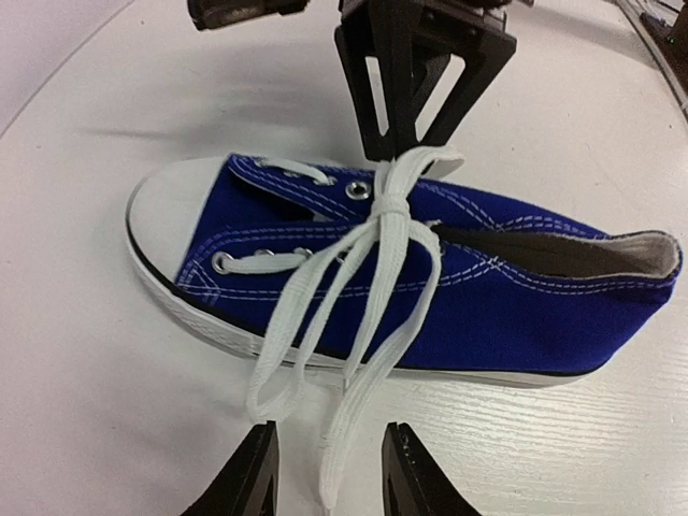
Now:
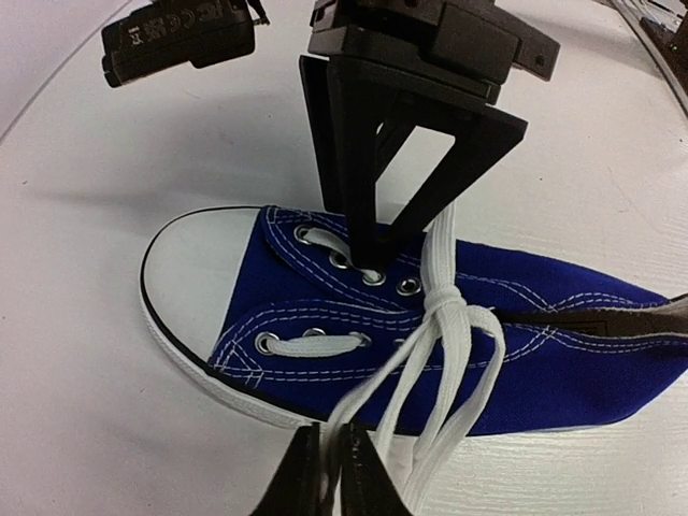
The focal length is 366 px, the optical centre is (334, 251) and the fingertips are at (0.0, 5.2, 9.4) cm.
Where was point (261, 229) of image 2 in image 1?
[228, 163]
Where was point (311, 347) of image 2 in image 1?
[259, 264]
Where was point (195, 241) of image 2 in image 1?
[174, 180]
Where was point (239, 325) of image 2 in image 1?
[200, 246]
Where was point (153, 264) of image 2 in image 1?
[138, 201]
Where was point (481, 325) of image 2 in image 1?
[419, 239]
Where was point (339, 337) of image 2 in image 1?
[284, 254]
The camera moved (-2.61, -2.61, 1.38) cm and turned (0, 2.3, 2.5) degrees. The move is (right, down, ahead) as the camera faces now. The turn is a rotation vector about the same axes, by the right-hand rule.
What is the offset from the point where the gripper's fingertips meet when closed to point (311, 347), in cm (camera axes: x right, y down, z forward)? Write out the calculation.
Match in image 1: (259, 264)
Lens distortion: small
Corrected for the turn = (259, 264) rotated by (0, -2.3, -2.5) degrees = (244, 268)
Disparity in y = 268 - 347 = -79 px
Pixels from centre = 268 - 251 = 17 px
Depth = (focal length * move down - pixels from centre * move ahead) / disparity = (366 * (-2.61) - 17 * 1.38) / (-79) = (-955.26 - 23.46) / (-79) = -978.72 / (-79) = 12.4 cm
Right of the camera = (x - centre x) * depth / focal length = (311 - 334) * 12.4 / 366 = -0.8 cm
Down from the camera = (y - centre y) * depth / focal length = (347 - 251) * 12.4 / 366 = 3.3 cm
Offset = (right, down, depth) - fingertips = (-0.8, 3.3, 12.4) - (0.0, 5.2, 9.4) = (-0.8, -1.9, 3.0) cm
Between the fingers? no
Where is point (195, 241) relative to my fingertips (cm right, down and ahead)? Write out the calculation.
Match in image 1: (174, 180)
Lens distortion: too large to triangulate
Estimated depth: about 14.4 cm
Right of the camera: about -5.8 cm
Down from the camera: about -0.4 cm
Offset = (right, down, depth) - fingertips = (-5.8, -0.4, 14.4) - (0.0, 5.2, 9.4) = (-5.8, -5.6, 5.0) cm
Between the fingers? no
